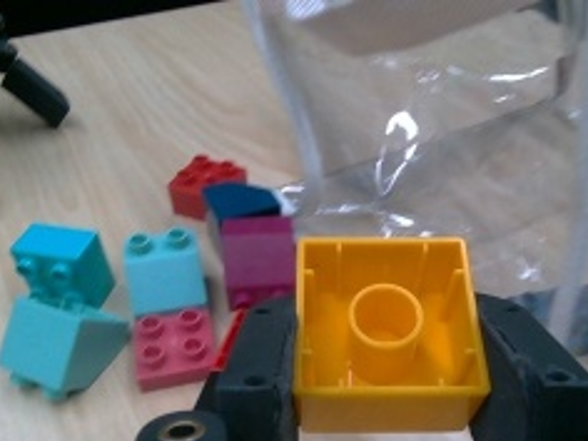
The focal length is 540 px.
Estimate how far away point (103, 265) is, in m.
0.247
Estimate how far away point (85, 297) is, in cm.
24.1
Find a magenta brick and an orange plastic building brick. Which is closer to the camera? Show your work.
Magenta brick: pixel (173, 335), depth ≈ 22.6 cm
Orange plastic building brick: pixel (387, 367), depth ≈ 10.0 cm
Depths: 10.0 < 22.6
Closer to the camera: orange plastic building brick
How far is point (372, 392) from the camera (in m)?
0.088
